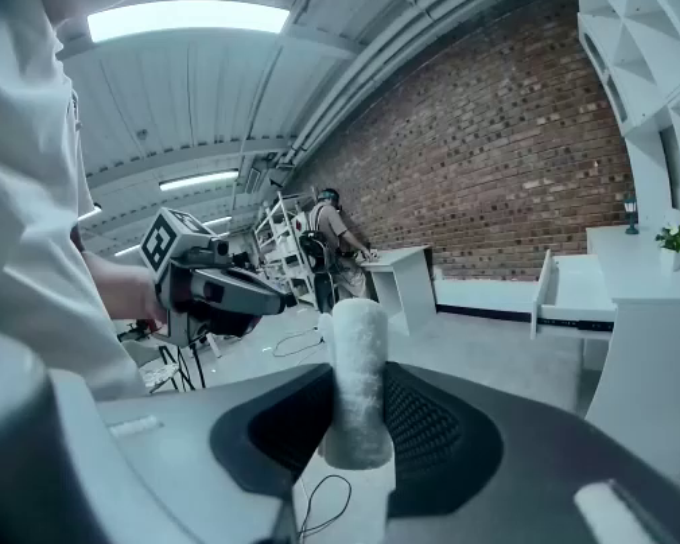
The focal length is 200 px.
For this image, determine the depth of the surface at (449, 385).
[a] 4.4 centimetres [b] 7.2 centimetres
b
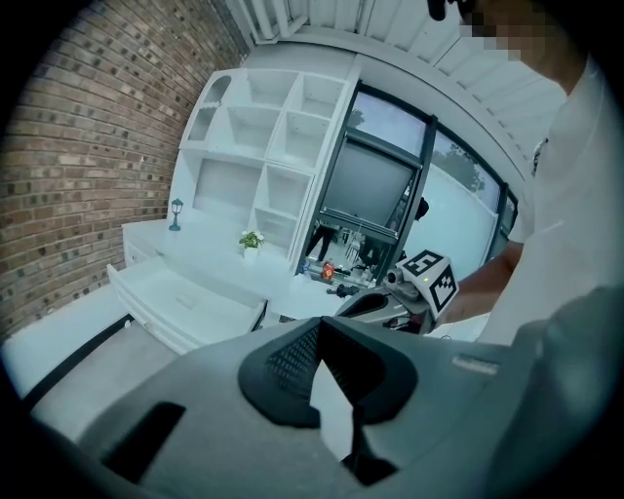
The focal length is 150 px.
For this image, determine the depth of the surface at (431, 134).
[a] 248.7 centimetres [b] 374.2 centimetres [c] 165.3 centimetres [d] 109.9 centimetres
d
